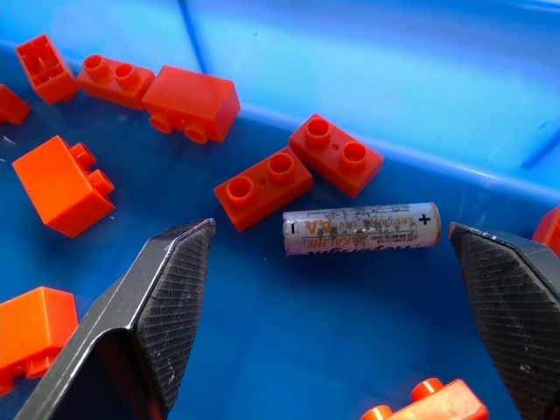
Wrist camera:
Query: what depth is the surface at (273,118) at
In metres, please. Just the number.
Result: 0.145
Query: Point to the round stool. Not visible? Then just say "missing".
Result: missing
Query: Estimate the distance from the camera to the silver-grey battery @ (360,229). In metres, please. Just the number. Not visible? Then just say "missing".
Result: 0.112
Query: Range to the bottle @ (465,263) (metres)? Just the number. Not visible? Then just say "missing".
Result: missing
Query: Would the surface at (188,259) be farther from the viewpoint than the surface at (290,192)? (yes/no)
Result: no
